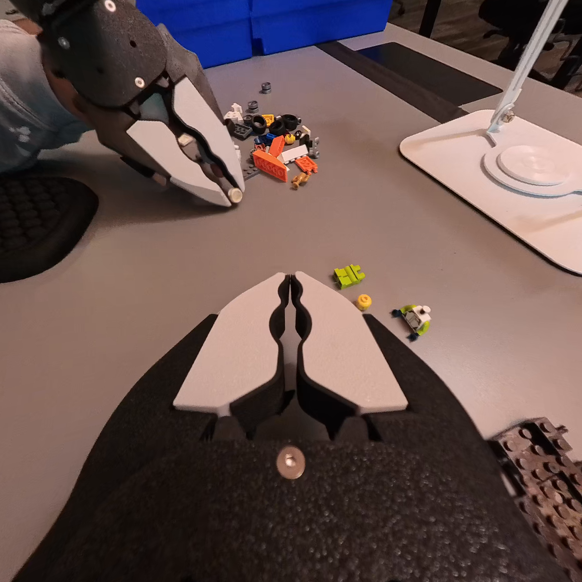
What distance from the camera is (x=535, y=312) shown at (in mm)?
175

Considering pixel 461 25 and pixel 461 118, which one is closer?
pixel 461 118

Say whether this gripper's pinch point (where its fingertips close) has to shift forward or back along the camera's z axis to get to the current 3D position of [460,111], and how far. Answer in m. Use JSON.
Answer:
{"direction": "forward", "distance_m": 0.181}

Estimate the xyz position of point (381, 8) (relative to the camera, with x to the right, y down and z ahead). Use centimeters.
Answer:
(17.4, -54.3, 47.0)

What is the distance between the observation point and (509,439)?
0.430ft

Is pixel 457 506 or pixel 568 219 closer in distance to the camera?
pixel 457 506

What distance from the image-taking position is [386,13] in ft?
1.578

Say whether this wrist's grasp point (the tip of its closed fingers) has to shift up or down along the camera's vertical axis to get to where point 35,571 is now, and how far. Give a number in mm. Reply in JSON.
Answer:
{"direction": "down", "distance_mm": 54}

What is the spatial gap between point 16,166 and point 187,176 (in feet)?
0.728

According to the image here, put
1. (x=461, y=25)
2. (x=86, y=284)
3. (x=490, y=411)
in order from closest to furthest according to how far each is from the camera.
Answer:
1. (x=490, y=411)
2. (x=86, y=284)
3. (x=461, y=25)

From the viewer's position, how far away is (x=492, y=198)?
0.233m

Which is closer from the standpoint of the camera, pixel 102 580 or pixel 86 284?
pixel 102 580

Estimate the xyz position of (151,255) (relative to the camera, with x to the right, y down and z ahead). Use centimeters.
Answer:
(-12.6, -3.2, 22.1)

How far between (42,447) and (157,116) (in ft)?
0.823

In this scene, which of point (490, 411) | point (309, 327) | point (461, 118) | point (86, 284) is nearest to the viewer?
point (309, 327)

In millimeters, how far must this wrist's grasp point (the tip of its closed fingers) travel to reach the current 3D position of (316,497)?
110

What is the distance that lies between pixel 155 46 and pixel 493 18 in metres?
2.311

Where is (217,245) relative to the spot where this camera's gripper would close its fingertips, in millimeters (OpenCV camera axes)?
(-68, -33, 79)

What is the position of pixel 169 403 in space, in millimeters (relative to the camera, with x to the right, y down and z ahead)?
(-32, 30, 64)

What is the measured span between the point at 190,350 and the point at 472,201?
0.903 feet

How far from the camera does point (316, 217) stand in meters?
0.236

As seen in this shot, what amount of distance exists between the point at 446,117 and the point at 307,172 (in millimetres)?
213

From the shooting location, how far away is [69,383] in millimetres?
165

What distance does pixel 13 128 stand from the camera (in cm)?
22.7

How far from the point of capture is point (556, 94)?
1.103 feet

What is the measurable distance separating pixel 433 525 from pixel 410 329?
14.6 cm

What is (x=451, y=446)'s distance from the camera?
56 mm
